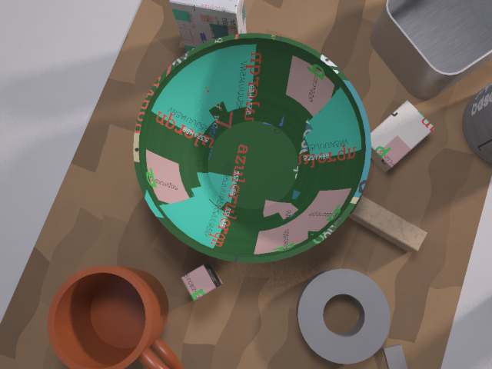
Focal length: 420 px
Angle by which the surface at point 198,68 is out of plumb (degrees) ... 22
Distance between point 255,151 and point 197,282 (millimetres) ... 126
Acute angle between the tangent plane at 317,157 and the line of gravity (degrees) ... 40
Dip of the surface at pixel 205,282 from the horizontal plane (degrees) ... 0
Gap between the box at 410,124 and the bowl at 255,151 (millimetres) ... 30
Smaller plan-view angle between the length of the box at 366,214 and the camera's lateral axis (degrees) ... 31
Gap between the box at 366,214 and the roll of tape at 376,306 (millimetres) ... 37
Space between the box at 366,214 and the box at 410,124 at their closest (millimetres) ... 33
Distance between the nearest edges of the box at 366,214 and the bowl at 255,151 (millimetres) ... 27
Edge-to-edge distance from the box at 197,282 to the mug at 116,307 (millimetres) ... 23
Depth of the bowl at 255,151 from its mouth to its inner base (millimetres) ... 67
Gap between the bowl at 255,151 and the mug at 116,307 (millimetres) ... 40
